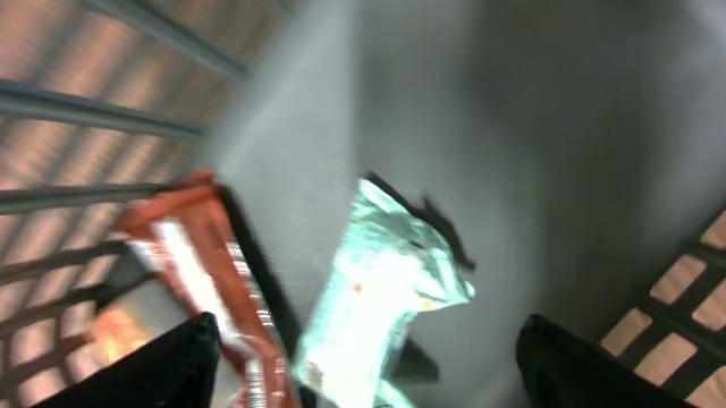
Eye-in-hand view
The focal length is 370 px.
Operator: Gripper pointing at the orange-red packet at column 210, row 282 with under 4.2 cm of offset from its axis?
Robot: no
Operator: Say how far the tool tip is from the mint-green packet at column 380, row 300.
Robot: 7.2 cm
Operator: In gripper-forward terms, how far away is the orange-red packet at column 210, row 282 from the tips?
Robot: 7.6 cm
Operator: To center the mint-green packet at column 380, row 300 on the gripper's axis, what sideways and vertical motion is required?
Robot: right 0.8 cm; down 4.0 cm
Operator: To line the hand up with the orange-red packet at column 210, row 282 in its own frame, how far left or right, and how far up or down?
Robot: left 7.6 cm; down 4.3 cm
